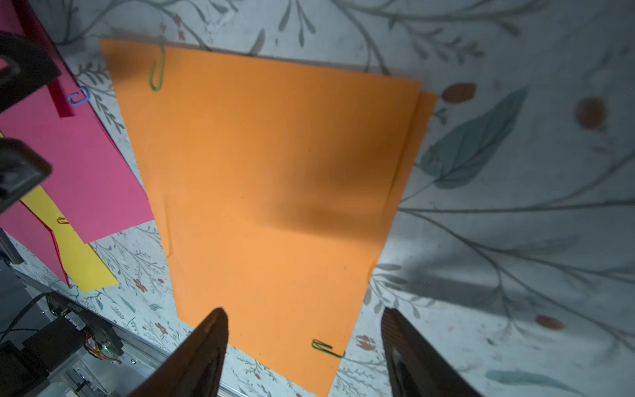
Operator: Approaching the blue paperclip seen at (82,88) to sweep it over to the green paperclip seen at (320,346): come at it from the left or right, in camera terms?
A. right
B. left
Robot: B
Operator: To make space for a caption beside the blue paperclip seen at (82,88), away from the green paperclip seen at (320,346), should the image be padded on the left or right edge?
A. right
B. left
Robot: B
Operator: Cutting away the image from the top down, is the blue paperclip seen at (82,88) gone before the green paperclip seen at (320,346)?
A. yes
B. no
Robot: A
